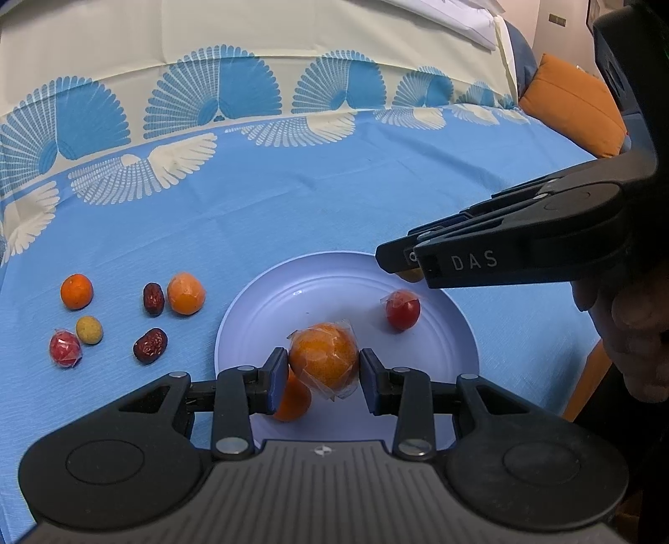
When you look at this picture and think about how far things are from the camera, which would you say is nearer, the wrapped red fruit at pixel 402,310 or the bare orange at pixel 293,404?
the bare orange
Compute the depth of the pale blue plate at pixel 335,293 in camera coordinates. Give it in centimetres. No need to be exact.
28 centimeters
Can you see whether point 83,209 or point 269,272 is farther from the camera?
point 83,209
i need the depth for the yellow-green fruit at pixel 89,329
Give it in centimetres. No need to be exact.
21 centimeters
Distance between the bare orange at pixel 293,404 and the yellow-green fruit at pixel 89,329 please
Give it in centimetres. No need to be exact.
19 centimeters
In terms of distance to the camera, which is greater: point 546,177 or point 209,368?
point 209,368
